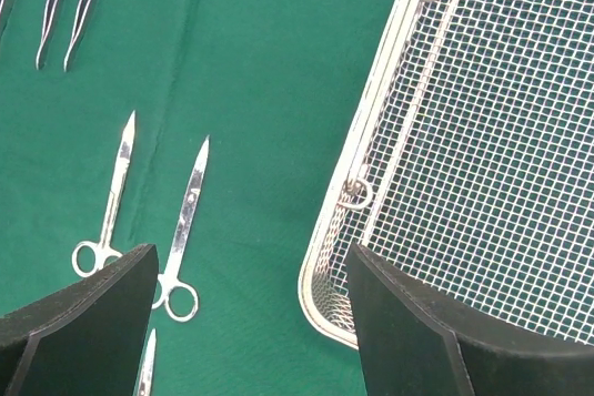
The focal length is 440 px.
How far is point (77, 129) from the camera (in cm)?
34.8
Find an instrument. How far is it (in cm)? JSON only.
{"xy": [169, 280], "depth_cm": 32.1}
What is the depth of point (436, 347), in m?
0.075
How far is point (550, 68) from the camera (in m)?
0.251
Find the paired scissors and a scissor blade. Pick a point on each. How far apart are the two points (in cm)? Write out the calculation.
Paired scissors: at (102, 249), depth: about 33.8 cm
Scissor blade: at (191, 199), depth: about 31.7 cm
Gap in the image plane: about 8.2 cm
Depth gap = 33.8 - 31.7 = 2.1 cm
Straight-line distance = sqrt(gap in the image plane^2 + depth gap^2) = sqrt(8.2^2 + 2.1^2) = 8.5 cm
